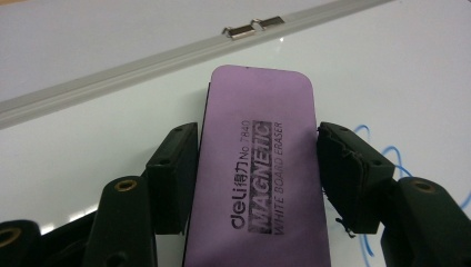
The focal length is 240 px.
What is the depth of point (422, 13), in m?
0.20
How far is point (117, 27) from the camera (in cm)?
18.1
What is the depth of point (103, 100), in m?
0.14
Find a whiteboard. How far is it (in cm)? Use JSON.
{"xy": [383, 59], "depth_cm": 17.4}
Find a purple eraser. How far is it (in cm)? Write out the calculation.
Location: (259, 227)
Edges: (199, 166), (317, 166)
Size in the image = 317 − 199 = 118 px
True size ≈ 4.2 cm
Distance = focal length × true size ÷ size in the image = 240 × 4.2 ÷ 118 = 8.5 cm
